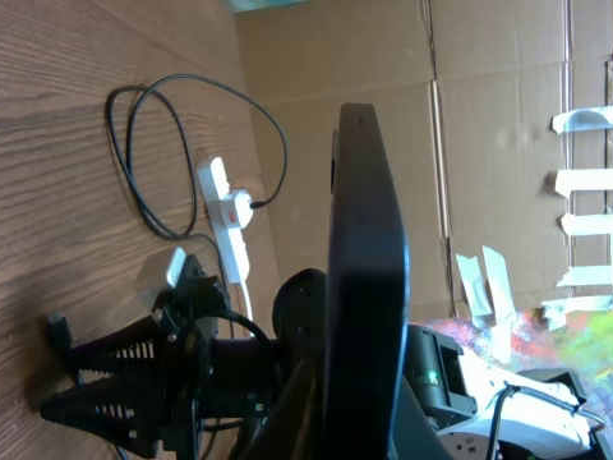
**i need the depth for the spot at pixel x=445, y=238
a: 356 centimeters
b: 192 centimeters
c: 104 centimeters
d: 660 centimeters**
c

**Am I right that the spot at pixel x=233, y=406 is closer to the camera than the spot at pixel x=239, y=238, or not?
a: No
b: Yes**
b

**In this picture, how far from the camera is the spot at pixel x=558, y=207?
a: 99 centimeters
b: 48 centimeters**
a

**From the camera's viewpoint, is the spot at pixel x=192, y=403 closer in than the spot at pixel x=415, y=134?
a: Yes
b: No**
a

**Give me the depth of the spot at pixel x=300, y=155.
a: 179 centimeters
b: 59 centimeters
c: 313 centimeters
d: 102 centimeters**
d

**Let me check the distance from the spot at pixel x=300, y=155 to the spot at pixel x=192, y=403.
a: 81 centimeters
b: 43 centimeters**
a

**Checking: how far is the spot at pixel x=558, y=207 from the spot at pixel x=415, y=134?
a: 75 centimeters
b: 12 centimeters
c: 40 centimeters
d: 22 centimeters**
c

